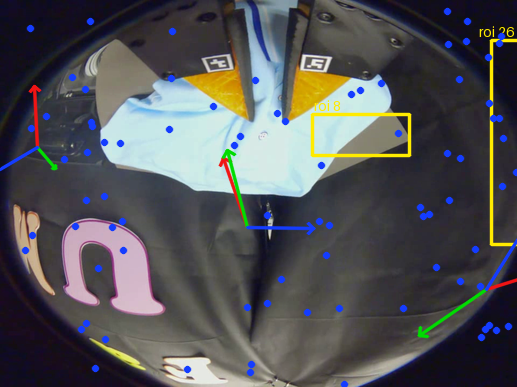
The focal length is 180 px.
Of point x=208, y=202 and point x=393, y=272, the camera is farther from point x=208, y=202.
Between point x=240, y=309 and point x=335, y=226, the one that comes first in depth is point x=335, y=226.
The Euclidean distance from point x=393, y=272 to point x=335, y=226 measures 6.6 inches.
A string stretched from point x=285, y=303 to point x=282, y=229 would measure 8.7 inches.
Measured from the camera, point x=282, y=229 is 17.3 inches away.
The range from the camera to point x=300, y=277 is 13.5 inches.
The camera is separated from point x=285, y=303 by 13.3 inches.
